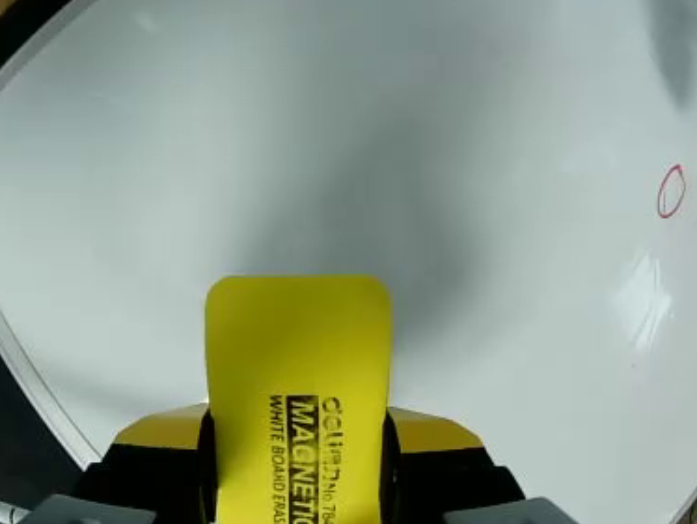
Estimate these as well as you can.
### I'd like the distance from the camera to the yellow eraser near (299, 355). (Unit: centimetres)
It's roughly 9.5 cm from the lens.

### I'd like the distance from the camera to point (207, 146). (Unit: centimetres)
It's roughly 15.7 cm from the lens.

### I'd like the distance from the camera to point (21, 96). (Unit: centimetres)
It's roughly 14.5 cm from the lens.

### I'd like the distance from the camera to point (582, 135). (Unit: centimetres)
It's roughly 17.7 cm from the lens.

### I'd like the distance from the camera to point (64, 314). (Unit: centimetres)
It's roughly 15.0 cm from the lens.

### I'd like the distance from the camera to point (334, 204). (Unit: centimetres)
It's roughly 16.3 cm from the lens.

